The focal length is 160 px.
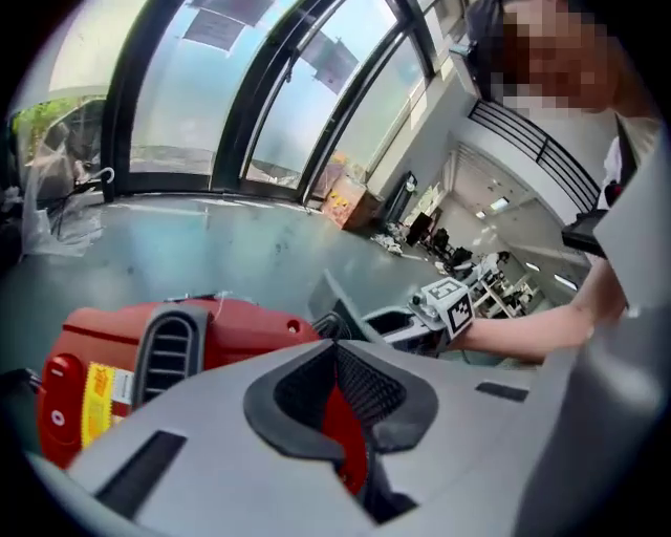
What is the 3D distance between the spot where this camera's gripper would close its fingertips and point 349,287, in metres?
0.887

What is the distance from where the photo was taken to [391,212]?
8.200 ft

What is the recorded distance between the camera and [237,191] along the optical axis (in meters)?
1.108

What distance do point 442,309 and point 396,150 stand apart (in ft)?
7.918

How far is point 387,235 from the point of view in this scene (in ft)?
7.451

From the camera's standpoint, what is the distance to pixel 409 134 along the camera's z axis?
163.0 cm

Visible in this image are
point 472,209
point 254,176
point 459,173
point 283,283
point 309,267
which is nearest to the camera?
point 283,283

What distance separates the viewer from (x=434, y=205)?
5797mm

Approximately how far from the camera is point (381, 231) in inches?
97.34

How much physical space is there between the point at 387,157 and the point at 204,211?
88.29 inches

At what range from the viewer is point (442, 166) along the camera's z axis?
3.027m

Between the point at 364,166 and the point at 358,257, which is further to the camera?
the point at 364,166

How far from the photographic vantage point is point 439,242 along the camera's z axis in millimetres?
5633

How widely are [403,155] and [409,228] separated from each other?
269.3 centimetres

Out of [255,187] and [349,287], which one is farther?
[255,187]

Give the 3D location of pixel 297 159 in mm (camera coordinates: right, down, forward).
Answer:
(-351, -1020, 1286)

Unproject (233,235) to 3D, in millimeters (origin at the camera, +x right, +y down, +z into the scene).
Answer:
(-573, -189, 793)

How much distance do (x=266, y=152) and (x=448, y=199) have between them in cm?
715.0

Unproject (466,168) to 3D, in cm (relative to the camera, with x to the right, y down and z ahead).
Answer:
(373.1, -286.5, 326.6)

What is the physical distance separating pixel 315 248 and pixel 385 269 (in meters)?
0.772

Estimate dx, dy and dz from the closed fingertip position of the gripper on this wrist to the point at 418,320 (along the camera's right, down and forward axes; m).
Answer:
(0.134, 0.034, 0.131)

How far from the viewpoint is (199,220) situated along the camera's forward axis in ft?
2.385

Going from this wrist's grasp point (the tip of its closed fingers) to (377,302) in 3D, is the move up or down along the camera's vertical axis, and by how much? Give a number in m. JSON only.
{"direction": "down", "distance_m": 0.173}

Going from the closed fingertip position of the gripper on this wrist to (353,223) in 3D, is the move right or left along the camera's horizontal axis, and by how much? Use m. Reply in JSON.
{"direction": "right", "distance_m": 0.221}

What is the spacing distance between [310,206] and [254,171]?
2.497 ft

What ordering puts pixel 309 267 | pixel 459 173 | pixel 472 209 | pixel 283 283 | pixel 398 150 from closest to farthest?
pixel 283 283 → pixel 309 267 → pixel 398 150 → pixel 459 173 → pixel 472 209
